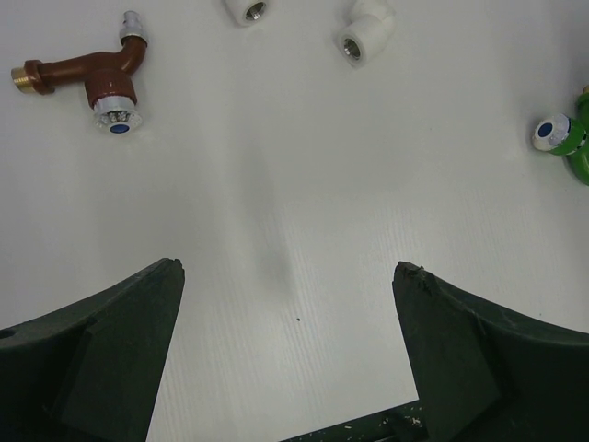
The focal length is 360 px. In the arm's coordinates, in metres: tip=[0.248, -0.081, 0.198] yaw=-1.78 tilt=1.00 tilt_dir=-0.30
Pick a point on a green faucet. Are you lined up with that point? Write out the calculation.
Green faucet: pixel (561, 135)
Where the gripper would land if it went straight down: (260, 266)
Offset right in the image ≈ 0.292 m
Offset up in the image ≈ 0.127 m
Image right, in the arm's axes = (cos(yaw), sin(yaw)) = (cos(-1.78), sin(-1.78)) = (-0.208, -0.978)
Image up, in the arm's axes = (-sin(yaw), cos(yaw)) = (0.978, -0.208)
Move = offset right * image right + offset up * image up = 0.292 * (-0.208, -0.978) + 0.127 * (0.978, -0.208) = (0.063, -0.312) m
Goal = tip + move = (0.248, -0.081) + (0.063, -0.312) = (0.311, -0.393) m
Length of the move = sqrt(0.063^2 + (-0.312)^2) = 0.318 m
Lined up (within 0.02 m)? 0.318 >= 0.02, so no
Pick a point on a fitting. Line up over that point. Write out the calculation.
Fitting: pixel (363, 40)
Where the gripper would land if it went straight down: (260, 266)
Offset right in the image ≈ 0.086 m
Offset up in the image ≈ 0.199 m
Image right, in the arm's axes = (cos(yaw), sin(yaw)) = (cos(-1.78), sin(-1.78)) = (-0.208, -0.978)
Image up, in the arm's axes = (-sin(yaw), cos(yaw)) = (0.978, -0.208)
Move = offset right * image right + offset up * image up = 0.086 * (-0.208, -0.978) + 0.199 * (0.978, -0.208) = (0.177, -0.126) m
Goal = tip + move = (0.248, -0.081) + (0.177, -0.126) = (0.425, -0.207) m
Length of the move = sqrt(0.177^2 + (-0.126)^2) = 0.217 m
Already lined up (within 0.02 m)? 0.217 >= 0.02, so no
